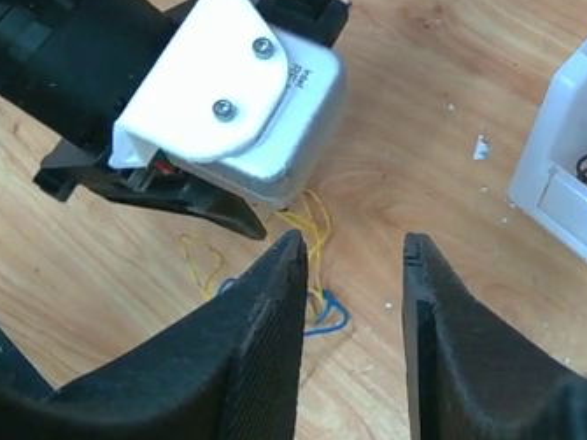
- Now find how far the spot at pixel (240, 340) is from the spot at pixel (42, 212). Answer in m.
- 0.393 meters
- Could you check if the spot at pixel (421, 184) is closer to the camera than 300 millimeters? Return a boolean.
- false
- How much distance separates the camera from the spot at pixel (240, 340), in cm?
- 9.4 centimeters
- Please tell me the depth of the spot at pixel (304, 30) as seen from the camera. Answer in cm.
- 20.6 centimeters
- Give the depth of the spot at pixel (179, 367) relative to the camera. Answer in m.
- 0.086 meters
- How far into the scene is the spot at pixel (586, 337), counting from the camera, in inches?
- 12.3 inches
